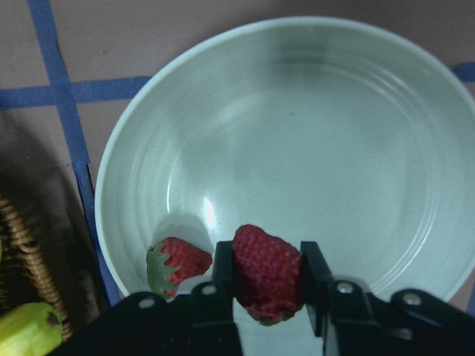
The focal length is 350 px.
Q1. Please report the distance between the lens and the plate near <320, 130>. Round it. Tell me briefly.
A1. About 17 cm from the camera.

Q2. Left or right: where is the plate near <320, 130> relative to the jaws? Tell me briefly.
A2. From what I can see, right.

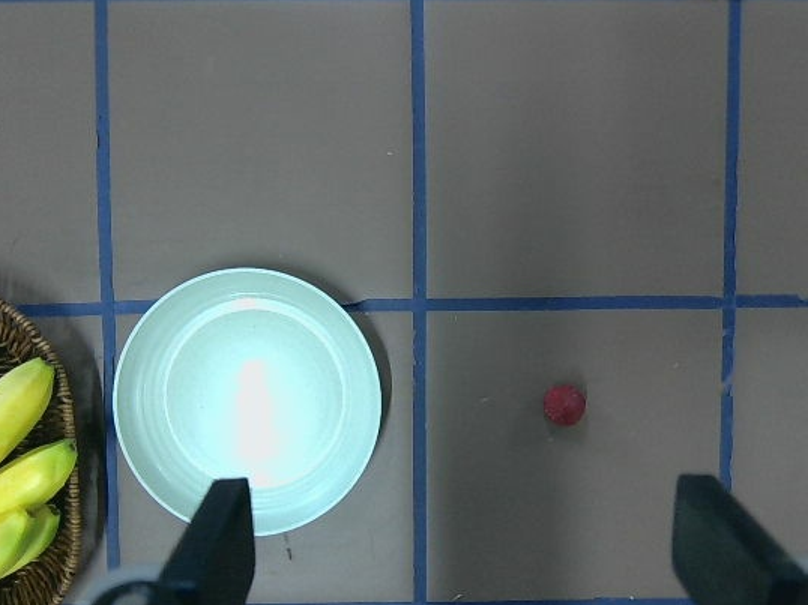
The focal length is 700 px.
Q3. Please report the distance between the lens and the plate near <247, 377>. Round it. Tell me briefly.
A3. About 53 cm from the camera.

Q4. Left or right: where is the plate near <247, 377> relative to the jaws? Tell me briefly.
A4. From what I can see, left.

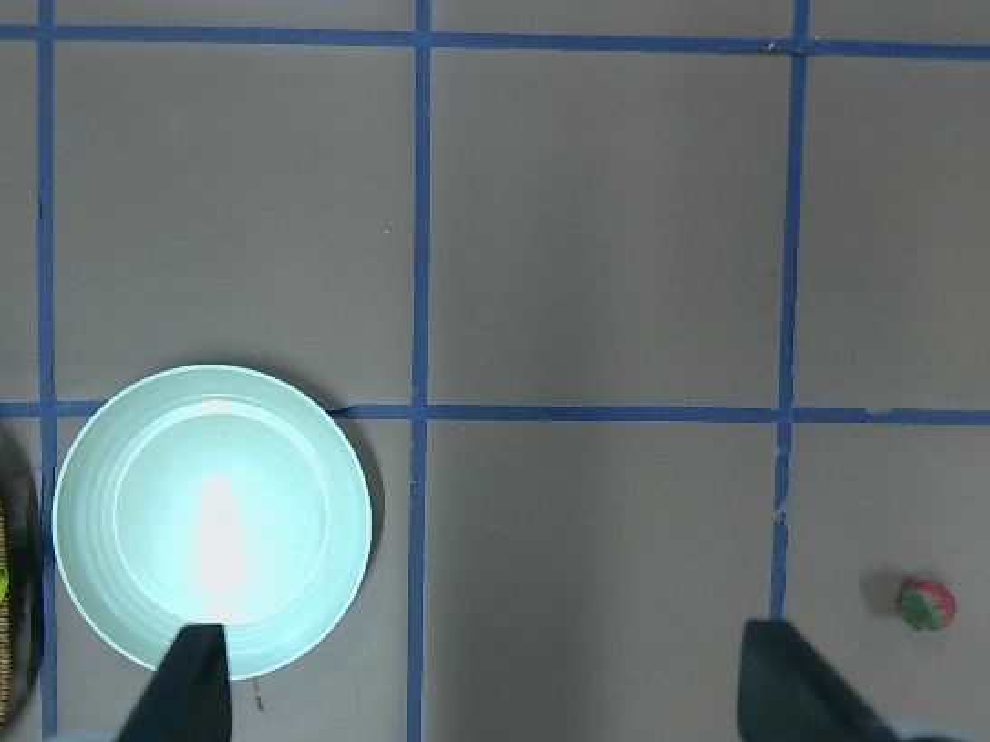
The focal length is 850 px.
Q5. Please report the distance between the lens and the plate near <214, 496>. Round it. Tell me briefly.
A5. About 54 cm from the camera.

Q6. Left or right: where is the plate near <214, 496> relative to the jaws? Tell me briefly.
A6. From what I can see, left.

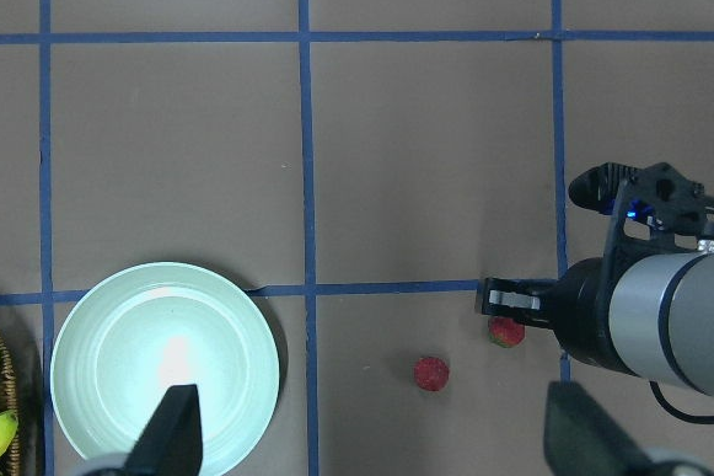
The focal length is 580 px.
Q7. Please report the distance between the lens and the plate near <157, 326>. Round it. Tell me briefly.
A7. About 51 cm from the camera.

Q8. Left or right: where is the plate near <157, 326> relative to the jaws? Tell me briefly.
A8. From what I can see, left.

